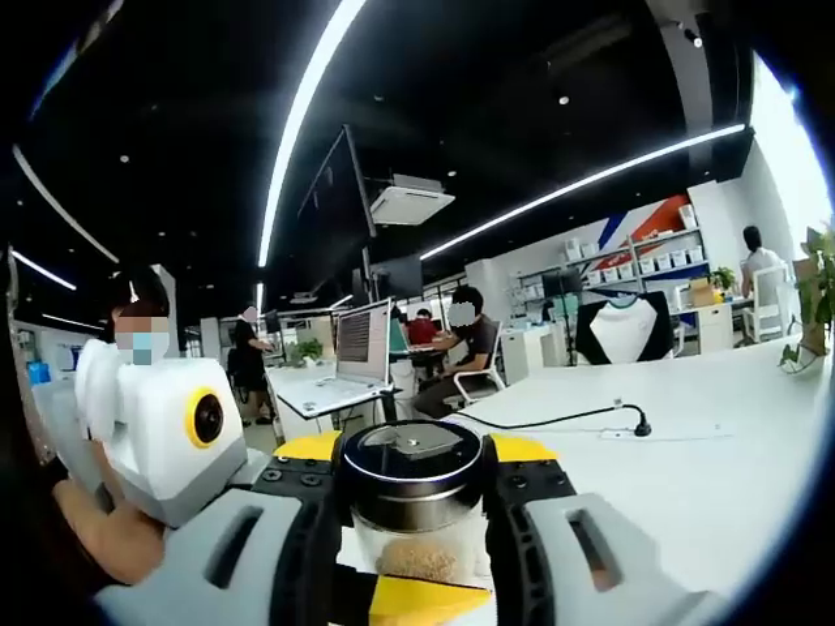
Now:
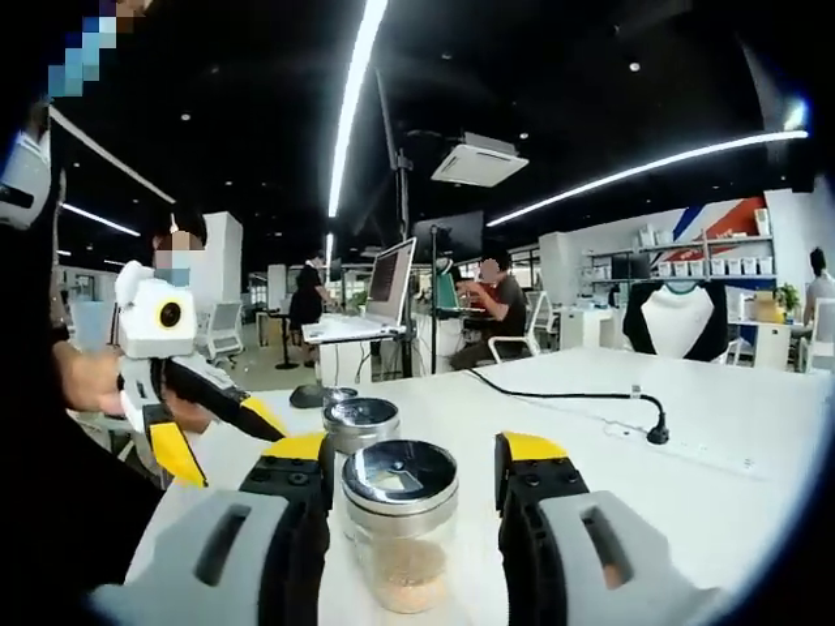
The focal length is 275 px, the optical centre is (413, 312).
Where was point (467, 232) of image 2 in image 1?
[407, 275]
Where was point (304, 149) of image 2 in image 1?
[236, 197]
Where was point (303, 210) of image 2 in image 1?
[234, 260]
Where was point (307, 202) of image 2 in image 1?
[238, 251]
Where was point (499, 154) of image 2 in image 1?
[426, 193]
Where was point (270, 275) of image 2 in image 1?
[203, 329]
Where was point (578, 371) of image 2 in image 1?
[551, 394]
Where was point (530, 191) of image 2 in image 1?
[456, 223]
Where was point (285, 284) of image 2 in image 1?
[218, 338]
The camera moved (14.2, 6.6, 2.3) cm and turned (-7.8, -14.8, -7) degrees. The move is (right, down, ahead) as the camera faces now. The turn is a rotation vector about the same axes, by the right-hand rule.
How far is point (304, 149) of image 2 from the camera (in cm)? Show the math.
Same point in image 1: (236, 197)
Lens distortion: too large to triangulate
Depth: about 289.6 cm
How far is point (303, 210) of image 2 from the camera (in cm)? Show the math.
Same point in image 1: (234, 260)
Lens distortion: too large to triangulate
Depth: about 490.9 cm
